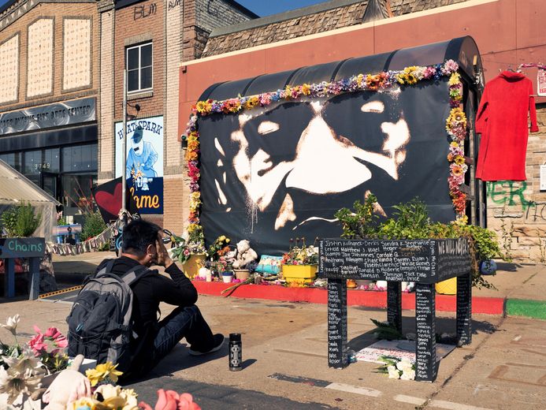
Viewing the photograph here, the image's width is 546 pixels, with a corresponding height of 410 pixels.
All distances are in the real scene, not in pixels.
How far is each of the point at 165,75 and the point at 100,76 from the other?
3400mm

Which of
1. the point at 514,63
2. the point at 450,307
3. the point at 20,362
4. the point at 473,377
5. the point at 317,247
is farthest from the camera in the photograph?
the point at 514,63

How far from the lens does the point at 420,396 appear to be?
4.43m

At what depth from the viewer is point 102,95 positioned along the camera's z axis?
69.3 feet

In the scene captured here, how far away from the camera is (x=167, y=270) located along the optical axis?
5.11m

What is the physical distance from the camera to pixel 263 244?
11.7 m

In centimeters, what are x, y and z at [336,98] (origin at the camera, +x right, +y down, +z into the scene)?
(127, -210, 1094)

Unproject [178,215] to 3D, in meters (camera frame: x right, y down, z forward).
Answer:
(-3.22, 0.36, 18.83)

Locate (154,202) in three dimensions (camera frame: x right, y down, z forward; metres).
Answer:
(-4.18, -0.10, 19.53)

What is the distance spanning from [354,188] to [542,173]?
16.4 feet

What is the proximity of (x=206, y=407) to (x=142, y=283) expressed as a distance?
1.18 m

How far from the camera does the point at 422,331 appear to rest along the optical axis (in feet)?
15.8

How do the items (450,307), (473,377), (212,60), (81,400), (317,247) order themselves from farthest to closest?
(212,60) > (317,247) > (450,307) > (473,377) > (81,400)

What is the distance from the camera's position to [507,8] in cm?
1291

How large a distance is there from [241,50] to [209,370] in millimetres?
13987

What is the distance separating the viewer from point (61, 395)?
2540mm

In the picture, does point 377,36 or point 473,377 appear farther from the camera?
point 377,36

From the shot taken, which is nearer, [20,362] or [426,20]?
[20,362]

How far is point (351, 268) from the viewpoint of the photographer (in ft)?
16.9

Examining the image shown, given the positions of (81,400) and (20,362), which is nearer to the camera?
(81,400)

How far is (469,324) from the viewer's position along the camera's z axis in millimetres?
6076

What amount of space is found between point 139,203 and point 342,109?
11.2 m

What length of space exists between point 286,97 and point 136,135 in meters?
10.2
